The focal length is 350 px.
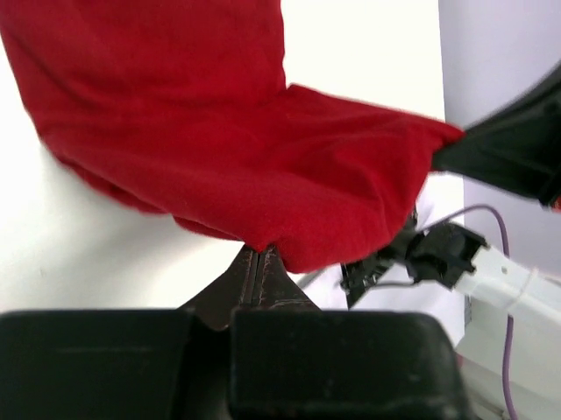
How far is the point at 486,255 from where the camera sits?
0.459 meters

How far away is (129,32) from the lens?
0.273 m

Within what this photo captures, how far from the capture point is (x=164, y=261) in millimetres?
344

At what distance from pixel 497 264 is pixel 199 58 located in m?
0.442

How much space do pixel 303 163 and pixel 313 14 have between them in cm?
24.7

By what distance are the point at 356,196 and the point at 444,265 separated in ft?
1.100

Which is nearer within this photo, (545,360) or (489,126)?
(489,126)

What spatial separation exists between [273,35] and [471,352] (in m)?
1.303

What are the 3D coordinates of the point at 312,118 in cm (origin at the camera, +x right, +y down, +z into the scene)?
(3.3, -8.0, 29.1)

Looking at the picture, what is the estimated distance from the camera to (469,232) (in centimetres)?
48.1

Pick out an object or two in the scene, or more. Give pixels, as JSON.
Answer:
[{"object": "cloth", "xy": [263, 149]}]

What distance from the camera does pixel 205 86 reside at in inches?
12.44

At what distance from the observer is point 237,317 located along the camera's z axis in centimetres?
4.1

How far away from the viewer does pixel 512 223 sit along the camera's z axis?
0.718 m

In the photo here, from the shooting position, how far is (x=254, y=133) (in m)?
0.300

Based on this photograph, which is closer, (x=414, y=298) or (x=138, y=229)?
(x=138, y=229)

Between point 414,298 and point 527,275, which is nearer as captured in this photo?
point 527,275

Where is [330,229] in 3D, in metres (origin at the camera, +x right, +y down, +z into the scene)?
(0.028, 0.008, 0.168)
